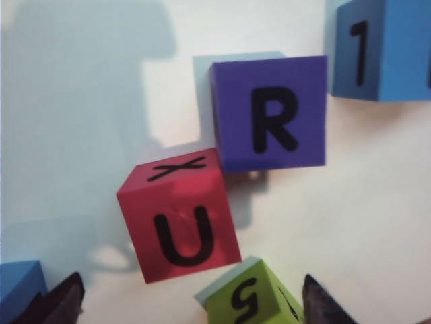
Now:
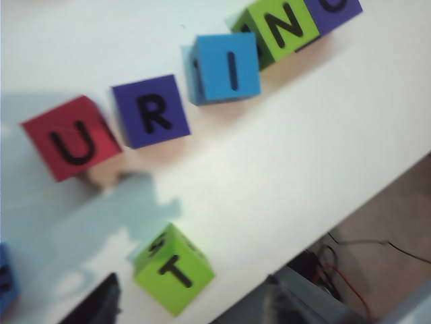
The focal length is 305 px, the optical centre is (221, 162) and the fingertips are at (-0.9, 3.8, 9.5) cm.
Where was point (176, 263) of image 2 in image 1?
out of view
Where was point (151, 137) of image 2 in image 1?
[260, 160]
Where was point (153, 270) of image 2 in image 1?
out of view
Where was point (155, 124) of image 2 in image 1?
[270, 139]
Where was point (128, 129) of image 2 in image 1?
[223, 141]
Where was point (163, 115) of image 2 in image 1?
[287, 126]
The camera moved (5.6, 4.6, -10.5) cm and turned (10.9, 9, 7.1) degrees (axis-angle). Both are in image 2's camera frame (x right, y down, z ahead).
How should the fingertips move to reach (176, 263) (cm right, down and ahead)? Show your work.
Same point in image 1: out of view, so can't triangulate
Depth ~ 26.0 cm
Right of the camera = (x - centre x) * depth / focal length = (176 - 221) * 26.0 / 305 = -3.8 cm
Down from the camera = (y - centre y) * depth / focal length = (263 - 162) * 26.0 / 305 = 8.6 cm
Offset = (right, down, depth) - fingertips = (-3.8, 8.6, 26.0) - (-0.9, 3.8, 9.5) = (-2.9, 4.8, 16.5) cm
Would the fingertips close on that exact spot? no
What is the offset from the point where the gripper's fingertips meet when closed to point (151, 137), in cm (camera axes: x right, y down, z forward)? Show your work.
Same point in image 1: (260, 160)
Lens distortion: small
With the camera's turn undone = (260, 160) rotated by (-10.9, -9, -7.1) degrees = (215, 217)
Disparity in y = 217 - 137 = 80 px
Pixels from centre = 217 - 162 = 55 px
Depth = (focal length * move down - pixels from centre * move ahead) / disparity = (305 * 4.6 - 55 * (-10.5)) / 80 = (1403 - (-577.5)) / 80 = 1980.5 / 80 = 24.8 cm
Right of the camera = (x - centre x) * depth / focal length = (151 - 221) * 24.8 / 305 = -5.7 cm
Down from the camera = (y - centre y) * depth / focal length = (137 - 162) * 24.8 / 305 = -2.0 cm
Offset = (right, down, depth) - fingertips = (-5.7, -2.0, 24.8) - (-0.9, 3.8, 9.5) = (-4.8, -5.8, 15.3) cm
Would the fingertips close on that exact spot? no
